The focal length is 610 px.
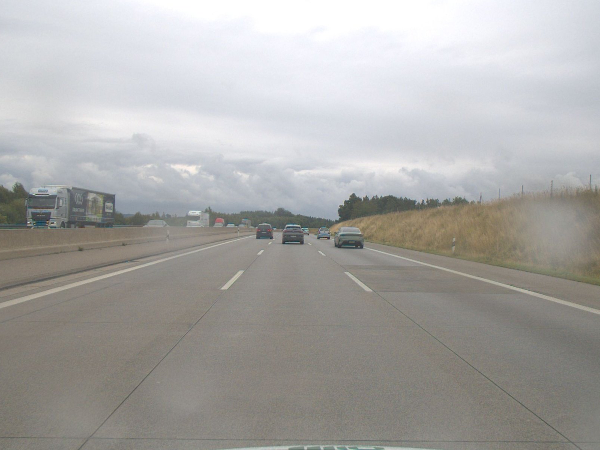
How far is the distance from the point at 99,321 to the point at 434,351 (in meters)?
5.11

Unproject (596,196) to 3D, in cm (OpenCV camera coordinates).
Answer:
(1605, -148, 3263)

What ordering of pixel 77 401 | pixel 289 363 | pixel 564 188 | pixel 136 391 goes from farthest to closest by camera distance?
1. pixel 564 188
2. pixel 289 363
3. pixel 136 391
4. pixel 77 401

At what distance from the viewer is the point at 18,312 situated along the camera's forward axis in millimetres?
10220

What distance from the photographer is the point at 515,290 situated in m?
15.1

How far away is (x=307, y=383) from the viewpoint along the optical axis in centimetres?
594

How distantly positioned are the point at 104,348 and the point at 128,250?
73.5 ft

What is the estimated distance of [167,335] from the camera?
8.37 meters

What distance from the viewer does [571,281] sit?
17.8m

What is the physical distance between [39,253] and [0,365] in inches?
615

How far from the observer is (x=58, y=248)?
894 inches

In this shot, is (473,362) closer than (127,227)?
Yes

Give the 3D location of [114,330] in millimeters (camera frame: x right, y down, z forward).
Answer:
(-2615, 1419, 8584)

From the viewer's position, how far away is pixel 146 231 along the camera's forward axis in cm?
3712

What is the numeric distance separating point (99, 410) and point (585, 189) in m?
34.4

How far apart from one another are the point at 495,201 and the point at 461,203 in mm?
9893

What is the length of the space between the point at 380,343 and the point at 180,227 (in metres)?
42.5

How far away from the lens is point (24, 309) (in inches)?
413

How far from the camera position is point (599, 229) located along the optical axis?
26411mm

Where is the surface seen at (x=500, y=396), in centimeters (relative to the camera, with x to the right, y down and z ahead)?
(182, 148, 548)

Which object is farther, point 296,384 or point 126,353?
point 126,353

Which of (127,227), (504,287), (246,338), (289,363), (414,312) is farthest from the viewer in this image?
(127,227)

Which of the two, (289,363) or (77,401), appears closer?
(77,401)
